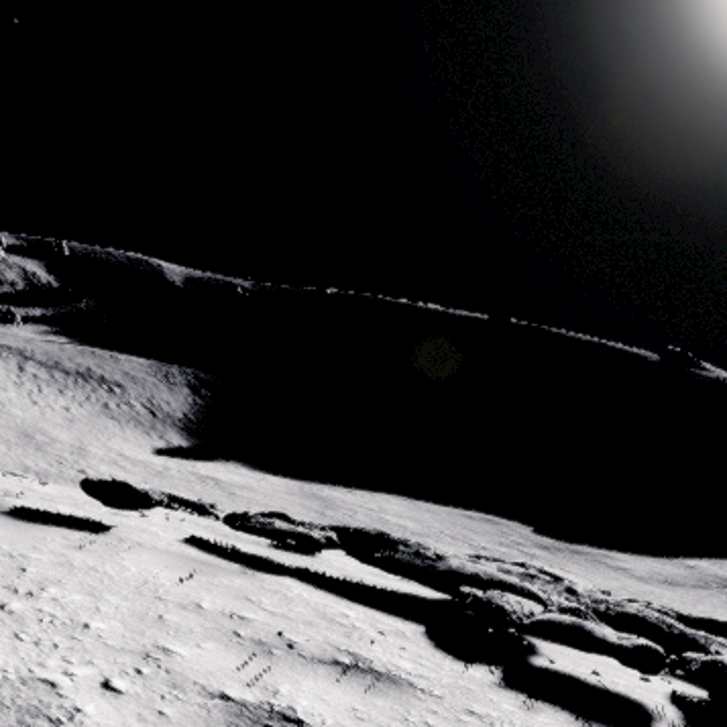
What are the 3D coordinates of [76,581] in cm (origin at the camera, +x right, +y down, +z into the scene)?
(-156, 120, 333)

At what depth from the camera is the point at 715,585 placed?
46.6m

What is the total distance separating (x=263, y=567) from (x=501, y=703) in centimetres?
288

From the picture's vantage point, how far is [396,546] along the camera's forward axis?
19.5 feet

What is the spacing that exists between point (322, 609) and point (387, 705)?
177 cm

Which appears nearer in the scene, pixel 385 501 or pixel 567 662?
pixel 567 662

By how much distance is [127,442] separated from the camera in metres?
59.8

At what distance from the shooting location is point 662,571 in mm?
48876

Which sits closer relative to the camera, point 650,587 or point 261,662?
point 261,662

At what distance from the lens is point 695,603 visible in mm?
40605

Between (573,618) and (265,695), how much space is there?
261 centimetres

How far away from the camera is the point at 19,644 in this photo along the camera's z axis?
7.26 feet

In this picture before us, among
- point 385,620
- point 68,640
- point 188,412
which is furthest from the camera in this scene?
point 188,412

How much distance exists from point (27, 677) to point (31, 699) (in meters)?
0.15

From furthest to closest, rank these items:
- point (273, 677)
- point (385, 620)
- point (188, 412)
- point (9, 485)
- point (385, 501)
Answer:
point (188, 412) → point (385, 501) → point (9, 485) → point (385, 620) → point (273, 677)

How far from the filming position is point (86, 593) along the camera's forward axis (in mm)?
3143

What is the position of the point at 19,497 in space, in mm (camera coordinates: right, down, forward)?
(-3283, 1313, 5946)

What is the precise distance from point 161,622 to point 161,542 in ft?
8.32

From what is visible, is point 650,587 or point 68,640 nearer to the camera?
point 68,640

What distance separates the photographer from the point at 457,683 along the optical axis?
10.9ft

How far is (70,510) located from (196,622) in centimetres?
336

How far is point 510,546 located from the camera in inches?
1875

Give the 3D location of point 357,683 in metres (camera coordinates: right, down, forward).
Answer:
(-0.03, 1.51, 2.85)
